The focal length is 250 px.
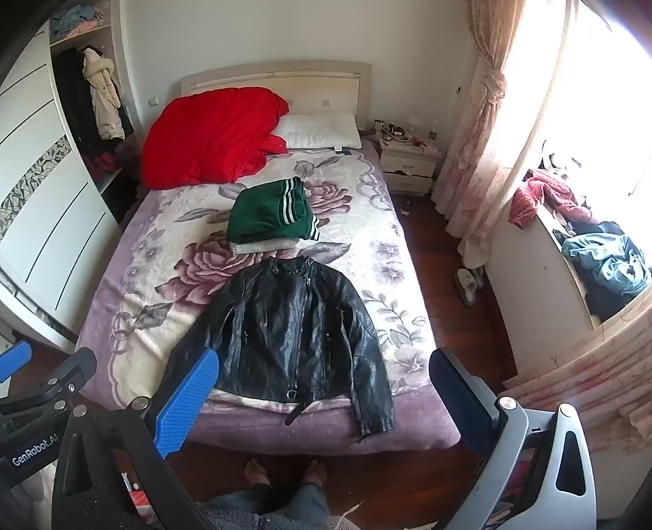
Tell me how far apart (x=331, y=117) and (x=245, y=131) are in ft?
2.05

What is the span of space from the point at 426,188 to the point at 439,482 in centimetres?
187.6

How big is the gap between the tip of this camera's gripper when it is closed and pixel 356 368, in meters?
0.64

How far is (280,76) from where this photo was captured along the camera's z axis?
141.4 cm

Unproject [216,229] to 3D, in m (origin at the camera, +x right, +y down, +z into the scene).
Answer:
(-0.488, -0.215, 1.051)

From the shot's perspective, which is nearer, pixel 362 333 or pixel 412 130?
pixel 362 333

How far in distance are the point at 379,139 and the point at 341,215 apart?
0.86 meters

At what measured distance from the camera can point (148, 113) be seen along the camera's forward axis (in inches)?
62.41

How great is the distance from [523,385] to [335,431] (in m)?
0.93

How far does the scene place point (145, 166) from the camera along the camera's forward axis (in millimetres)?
1265

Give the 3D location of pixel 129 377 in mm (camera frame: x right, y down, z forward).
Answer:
(-668, 336, 633)

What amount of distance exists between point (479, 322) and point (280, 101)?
1.90 meters

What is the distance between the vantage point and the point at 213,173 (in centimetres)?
124.6

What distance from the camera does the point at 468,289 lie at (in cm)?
133.1

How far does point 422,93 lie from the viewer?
143.7cm

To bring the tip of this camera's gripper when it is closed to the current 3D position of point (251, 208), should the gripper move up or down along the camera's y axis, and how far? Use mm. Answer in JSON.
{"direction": "up", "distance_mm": 305}

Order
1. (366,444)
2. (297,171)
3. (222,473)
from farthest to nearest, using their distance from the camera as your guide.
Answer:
(297,171) > (222,473) > (366,444)

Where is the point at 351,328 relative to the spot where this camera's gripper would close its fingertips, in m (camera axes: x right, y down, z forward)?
(0.075, 0.120, 0.667)

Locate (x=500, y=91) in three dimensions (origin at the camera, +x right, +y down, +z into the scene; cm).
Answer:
(91.5, -98.3, 84.9)

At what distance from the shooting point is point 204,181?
1281mm

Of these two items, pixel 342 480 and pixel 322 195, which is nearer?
pixel 342 480

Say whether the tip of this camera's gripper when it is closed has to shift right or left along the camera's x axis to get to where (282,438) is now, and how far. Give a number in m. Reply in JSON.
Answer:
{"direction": "left", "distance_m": 0.130}

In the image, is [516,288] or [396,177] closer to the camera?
[516,288]

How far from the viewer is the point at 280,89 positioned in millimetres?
1480

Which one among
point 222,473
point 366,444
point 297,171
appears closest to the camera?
point 366,444

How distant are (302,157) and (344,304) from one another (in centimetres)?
101.5

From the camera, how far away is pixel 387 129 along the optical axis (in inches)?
63.51
